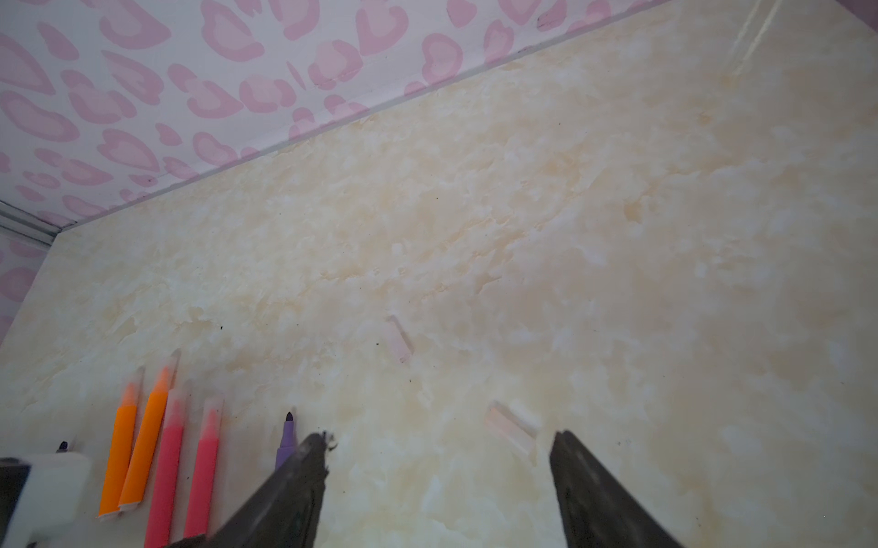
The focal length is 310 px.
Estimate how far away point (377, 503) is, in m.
0.235
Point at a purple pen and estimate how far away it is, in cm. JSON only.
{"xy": [288, 423], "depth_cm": 27.3}
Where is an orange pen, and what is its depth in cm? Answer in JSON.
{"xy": [151, 425], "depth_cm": 31.2}
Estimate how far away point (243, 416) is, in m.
0.298
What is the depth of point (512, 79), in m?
0.376
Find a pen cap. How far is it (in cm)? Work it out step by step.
Pixel: (132, 385)
Edges: (128, 405), (135, 370)
Apparent span = sqrt((135 - 128)^2 + (405 - 370)^2) = 36 px
Real span ≈ 4.1 cm
Depth = focal length * real span / apparent span = 310 * 4.1 / 36 = 35.3 cm
